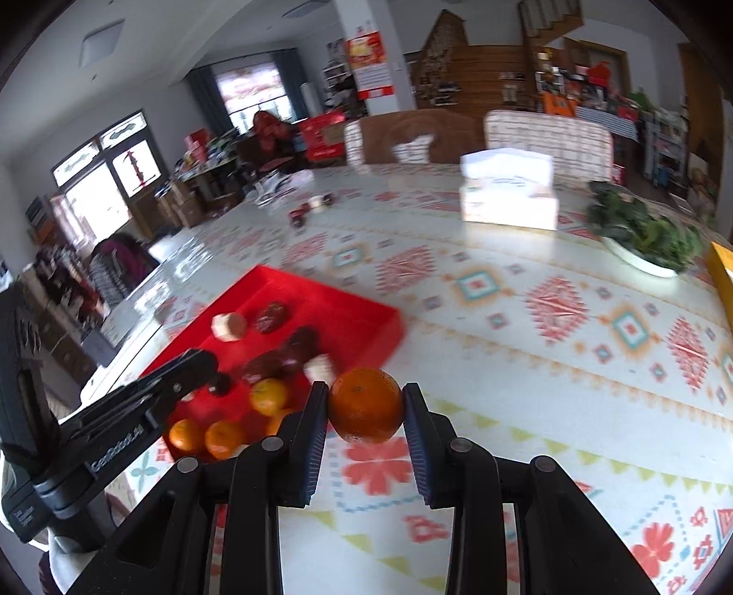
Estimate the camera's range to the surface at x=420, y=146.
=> 83.4 centimeters
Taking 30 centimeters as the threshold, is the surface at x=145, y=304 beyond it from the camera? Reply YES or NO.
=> YES
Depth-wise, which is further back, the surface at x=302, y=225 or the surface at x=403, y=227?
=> the surface at x=302, y=225
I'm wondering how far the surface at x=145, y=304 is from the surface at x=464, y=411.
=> 64.3 centimeters
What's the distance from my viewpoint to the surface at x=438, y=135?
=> 78.3 centimeters
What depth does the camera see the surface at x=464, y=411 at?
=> 19.7 centimeters
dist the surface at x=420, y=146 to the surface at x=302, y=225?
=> 55.5 centimeters
